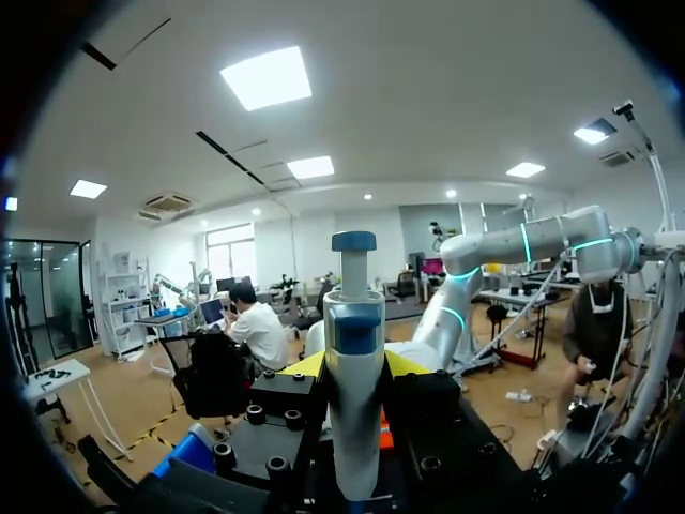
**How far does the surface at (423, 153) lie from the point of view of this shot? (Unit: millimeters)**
2800

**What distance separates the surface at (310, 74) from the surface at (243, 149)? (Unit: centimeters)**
131.5

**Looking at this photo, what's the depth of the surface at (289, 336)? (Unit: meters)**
3.751

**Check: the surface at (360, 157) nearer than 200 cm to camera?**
no

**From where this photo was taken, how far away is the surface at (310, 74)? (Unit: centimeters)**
123.0

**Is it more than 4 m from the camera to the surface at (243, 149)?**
no

